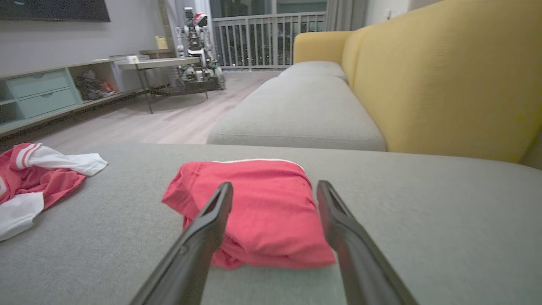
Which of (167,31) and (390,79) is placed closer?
(390,79)

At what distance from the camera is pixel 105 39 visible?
7.690 ft

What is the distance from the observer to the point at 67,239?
0.803ft

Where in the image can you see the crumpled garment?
[25,170]

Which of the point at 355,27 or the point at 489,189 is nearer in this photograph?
the point at 489,189

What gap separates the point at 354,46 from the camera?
1504 mm

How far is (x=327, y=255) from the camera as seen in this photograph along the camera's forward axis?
0.592 feet

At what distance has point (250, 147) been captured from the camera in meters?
0.459

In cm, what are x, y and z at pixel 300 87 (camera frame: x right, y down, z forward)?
(15.0, -32.3, 105.4)

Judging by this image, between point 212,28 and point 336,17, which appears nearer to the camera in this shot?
point 336,17

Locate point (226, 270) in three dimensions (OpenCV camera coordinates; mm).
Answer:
(-42, 114, 204)

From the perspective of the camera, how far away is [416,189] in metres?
0.301

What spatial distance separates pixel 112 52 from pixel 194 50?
3.089 feet

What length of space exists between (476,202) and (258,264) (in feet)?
0.992

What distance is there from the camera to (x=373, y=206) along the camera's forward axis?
0.270 m

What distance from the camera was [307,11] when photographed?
334.1 centimetres

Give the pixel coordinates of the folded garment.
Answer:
[271, 203]

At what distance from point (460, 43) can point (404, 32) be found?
23.0cm

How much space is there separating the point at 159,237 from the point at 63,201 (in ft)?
0.651
